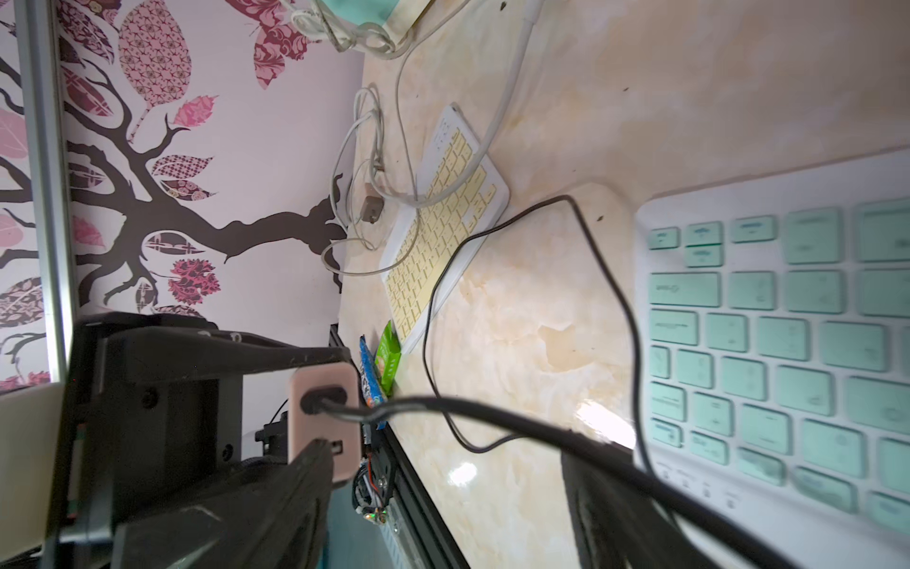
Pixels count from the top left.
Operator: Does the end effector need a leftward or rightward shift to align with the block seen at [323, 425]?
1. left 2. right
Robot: 1
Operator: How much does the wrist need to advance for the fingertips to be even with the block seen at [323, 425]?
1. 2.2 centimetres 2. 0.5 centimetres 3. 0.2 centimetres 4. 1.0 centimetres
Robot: 1
